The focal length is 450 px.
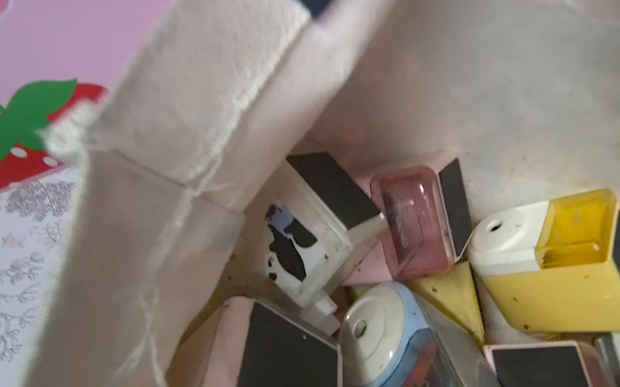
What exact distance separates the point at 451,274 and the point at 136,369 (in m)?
0.190

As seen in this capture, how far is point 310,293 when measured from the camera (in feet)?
0.682

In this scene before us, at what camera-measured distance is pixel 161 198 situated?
0.370ft

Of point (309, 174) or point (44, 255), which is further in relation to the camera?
point (44, 255)

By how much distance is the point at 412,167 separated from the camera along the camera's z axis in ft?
0.747

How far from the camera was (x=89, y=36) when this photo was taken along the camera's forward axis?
52.1 cm

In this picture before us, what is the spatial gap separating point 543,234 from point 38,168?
1.794ft

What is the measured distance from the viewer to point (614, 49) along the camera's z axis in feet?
0.520

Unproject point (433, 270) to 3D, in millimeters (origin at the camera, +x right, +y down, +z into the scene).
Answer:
(67, 38, 230)

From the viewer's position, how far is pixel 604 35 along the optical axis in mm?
156

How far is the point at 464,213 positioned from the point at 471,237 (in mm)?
33

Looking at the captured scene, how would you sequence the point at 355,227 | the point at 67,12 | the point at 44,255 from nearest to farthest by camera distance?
the point at 355,227, the point at 44,255, the point at 67,12

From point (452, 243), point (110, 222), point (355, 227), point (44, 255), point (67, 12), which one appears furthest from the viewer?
point (67, 12)

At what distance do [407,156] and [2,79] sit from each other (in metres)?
0.440

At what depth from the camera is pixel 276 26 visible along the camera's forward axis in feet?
0.389

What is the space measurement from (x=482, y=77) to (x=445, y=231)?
75mm

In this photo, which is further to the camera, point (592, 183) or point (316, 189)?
point (592, 183)

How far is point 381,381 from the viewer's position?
196 mm

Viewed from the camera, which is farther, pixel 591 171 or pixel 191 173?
pixel 591 171

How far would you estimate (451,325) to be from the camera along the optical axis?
0.700 feet

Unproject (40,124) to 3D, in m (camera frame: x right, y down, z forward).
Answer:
(-0.287, -0.069, 0.542)

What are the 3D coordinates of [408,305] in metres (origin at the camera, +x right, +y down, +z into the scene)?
(0.048, 0.050, 0.206)

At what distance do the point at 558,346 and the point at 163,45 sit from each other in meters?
0.227
